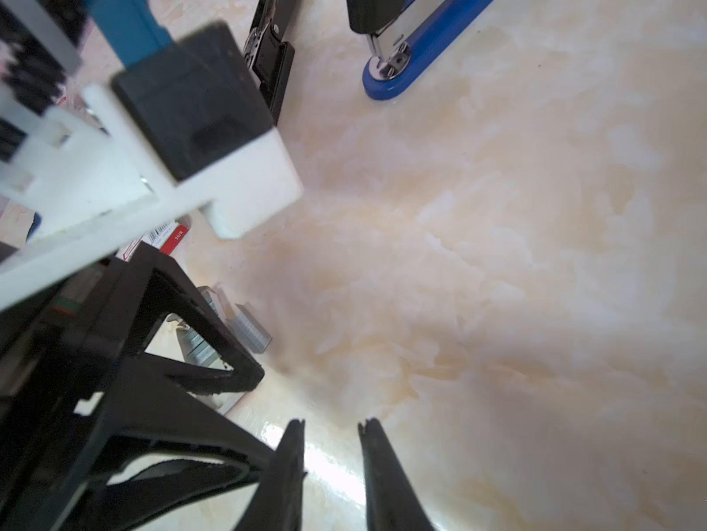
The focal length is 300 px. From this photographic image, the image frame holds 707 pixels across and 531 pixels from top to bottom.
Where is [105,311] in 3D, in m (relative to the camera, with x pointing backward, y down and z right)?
(-0.086, 0.013, -0.077)

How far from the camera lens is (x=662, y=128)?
5.69 inches

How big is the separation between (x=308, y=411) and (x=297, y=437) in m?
0.093

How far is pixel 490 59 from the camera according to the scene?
0.185 m

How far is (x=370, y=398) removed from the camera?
15.9 cm

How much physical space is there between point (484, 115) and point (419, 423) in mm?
161

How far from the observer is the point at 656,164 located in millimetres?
141

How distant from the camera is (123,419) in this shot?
0.223 feet

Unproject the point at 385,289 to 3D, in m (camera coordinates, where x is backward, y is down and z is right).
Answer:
(-0.171, 0.013, 0.017)

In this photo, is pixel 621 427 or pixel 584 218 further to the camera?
pixel 584 218

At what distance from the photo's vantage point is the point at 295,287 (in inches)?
7.63

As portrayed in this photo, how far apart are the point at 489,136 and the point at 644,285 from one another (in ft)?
0.314

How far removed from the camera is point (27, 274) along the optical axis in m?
0.065

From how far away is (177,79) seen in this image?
6.8 centimetres

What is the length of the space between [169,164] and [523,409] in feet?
0.521

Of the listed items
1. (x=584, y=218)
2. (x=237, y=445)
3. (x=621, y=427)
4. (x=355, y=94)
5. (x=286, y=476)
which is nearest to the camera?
(x=286, y=476)

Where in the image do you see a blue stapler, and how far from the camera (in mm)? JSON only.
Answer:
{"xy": [405, 60], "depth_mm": 197}

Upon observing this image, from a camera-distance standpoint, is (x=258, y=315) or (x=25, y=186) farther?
(x=258, y=315)

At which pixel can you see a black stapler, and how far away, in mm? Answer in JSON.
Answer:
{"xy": [272, 50], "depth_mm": 241}
